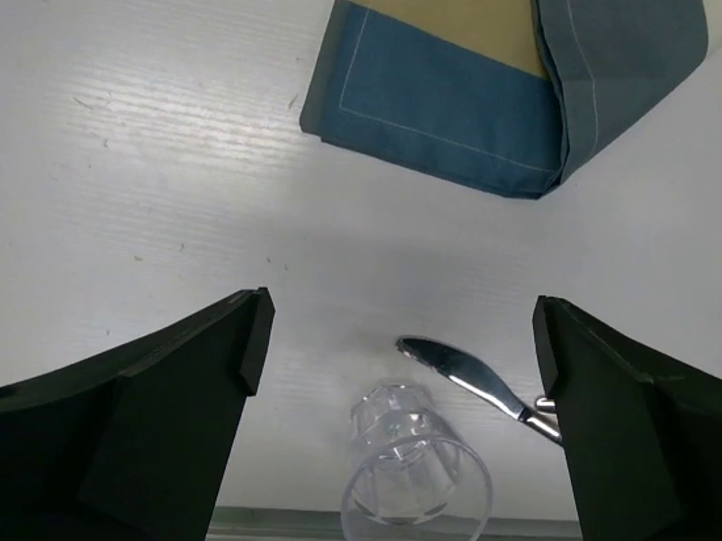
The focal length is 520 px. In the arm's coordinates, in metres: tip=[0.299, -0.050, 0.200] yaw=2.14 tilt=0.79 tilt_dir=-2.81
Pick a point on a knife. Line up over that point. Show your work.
Knife: at (450, 361)
Going straight down, the gripper lands at: (344, 239)
Offset right in the picture ~ 0.073 m
Offset up in the picture ~ -0.087 m
Picture right, in the arm's axes = (cos(yaw), sin(yaw)) = (cos(2.14), sin(2.14)) = (-0.539, 0.842)
Picture up, in the arm's axes = (-sin(yaw), cos(yaw)) = (-0.842, -0.539)
Move = offset right * picture right + offset up * picture up = 0.073 * (-0.539, 0.842) + (-0.087) * (-0.842, -0.539) = (0.034, 0.108) m
Target = tip + move = (0.299, -0.050) + (0.034, 0.108) = (0.333, 0.058) m
Distance to move = sqrt(0.034**2 + 0.108**2) = 0.113 m
Lined up before moving (within 0.02 m)? 0.113 >= 0.02, so no
